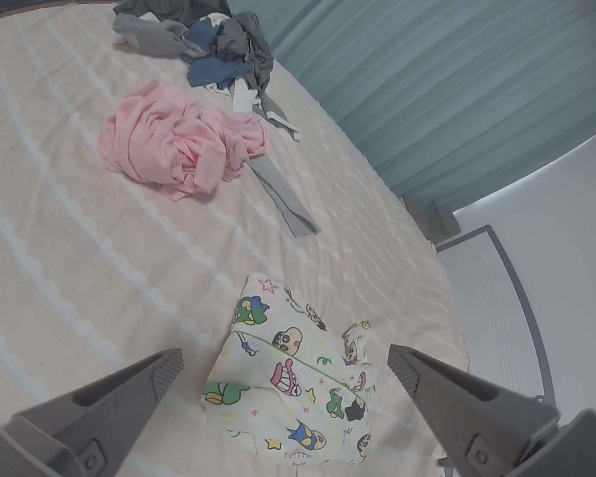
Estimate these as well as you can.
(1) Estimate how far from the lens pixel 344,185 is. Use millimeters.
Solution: It's about 746 mm away.
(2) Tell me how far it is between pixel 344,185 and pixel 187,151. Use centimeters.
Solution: Straight line: 58.4 cm.
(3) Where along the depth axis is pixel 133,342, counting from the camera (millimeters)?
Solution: Estimated at 172 mm.
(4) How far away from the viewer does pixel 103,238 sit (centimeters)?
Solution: I'd say 19.0 cm.
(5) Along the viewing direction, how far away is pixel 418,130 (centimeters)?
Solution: The camera is 124.7 cm from pixel 418,130.
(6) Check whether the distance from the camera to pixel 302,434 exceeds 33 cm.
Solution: No.
